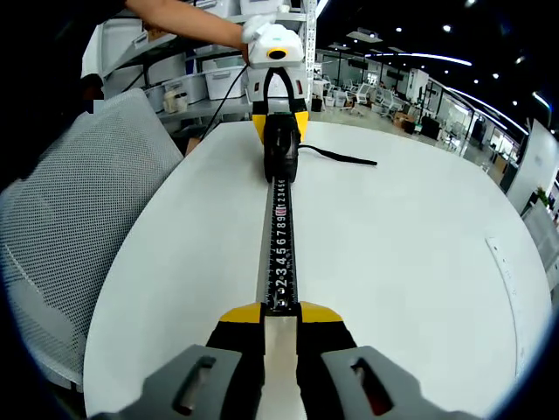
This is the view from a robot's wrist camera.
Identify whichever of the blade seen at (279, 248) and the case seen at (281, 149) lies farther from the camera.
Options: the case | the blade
the case
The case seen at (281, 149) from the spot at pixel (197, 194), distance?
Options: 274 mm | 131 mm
131 mm
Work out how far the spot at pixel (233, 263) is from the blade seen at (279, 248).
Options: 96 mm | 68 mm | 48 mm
48 mm
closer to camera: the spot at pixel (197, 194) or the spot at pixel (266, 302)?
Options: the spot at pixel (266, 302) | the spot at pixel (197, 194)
the spot at pixel (266, 302)
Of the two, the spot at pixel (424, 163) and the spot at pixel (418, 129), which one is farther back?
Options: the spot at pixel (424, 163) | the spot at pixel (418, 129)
the spot at pixel (418, 129)
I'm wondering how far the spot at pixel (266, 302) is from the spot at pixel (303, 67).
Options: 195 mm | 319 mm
319 mm
